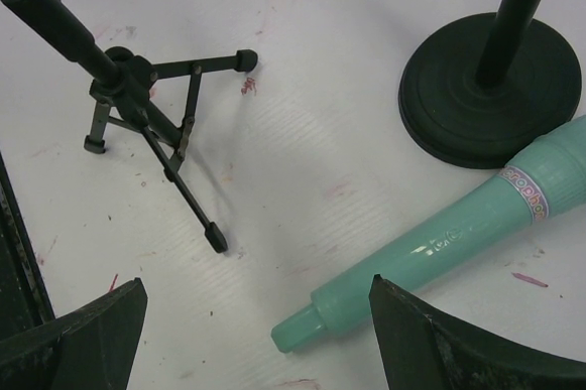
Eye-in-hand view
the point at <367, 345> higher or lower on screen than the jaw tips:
lower
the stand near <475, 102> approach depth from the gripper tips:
14.8 cm
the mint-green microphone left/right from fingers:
15.4 cm right
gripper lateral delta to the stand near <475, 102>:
13.8 cm right
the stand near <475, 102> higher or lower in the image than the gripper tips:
higher
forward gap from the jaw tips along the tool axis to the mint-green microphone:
7.8 cm
